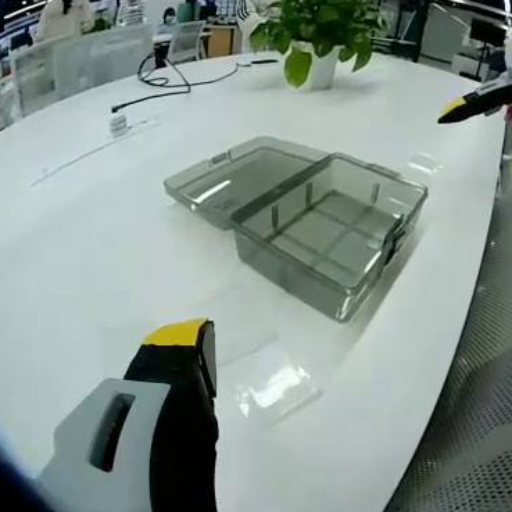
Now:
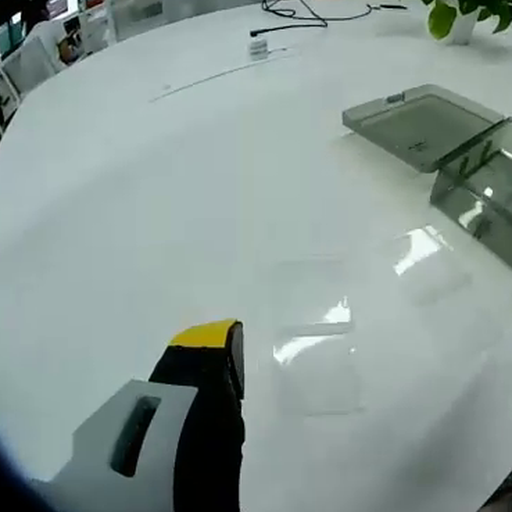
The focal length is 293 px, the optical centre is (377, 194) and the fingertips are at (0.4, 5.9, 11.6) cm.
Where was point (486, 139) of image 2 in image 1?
[304, 183]
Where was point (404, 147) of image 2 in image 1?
[212, 207]
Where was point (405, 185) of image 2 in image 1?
[219, 246]
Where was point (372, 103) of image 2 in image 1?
[195, 167]
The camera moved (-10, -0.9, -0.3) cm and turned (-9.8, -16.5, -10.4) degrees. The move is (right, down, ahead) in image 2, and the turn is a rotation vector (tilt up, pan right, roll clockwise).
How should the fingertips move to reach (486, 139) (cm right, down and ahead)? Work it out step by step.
Same point in image 1: (304, 183)
Lens distortion: too large to triangulate
Estimated depth ≈ 29.7 cm
Right of the camera ≈ 11.8 cm
Down from the camera ≈ -5.9 cm
Offset = (right, down, depth) - fingertips = (11.8, -5.9, 29.7) - (0.4, 5.9, 11.6) = (11.4, -11.8, 18.1) cm
Is that point where the fingertips would close? no
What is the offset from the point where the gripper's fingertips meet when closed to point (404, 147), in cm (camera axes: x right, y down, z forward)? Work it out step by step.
Same point in image 1: (212, 207)
Lens distortion: too large to triangulate
Estimated depth ≈ 26.6 cm
Right of the camera = (x - centre x) · depth / focal length = (404 - 377) · 26.6 / 293 = 2.5 cm
Down from the camera = (y - centre y) · depth / focal length = (147 - 194) · 26.6 / 293 = -4.3 cm
Offset = (right, down, depth) - fingertips = (2.5, -4.3, 26.6) - (0.4, 5.9, 11.6) = (2.1, -10.2, 15.0) cm
Is that point where the fingertips would close? no
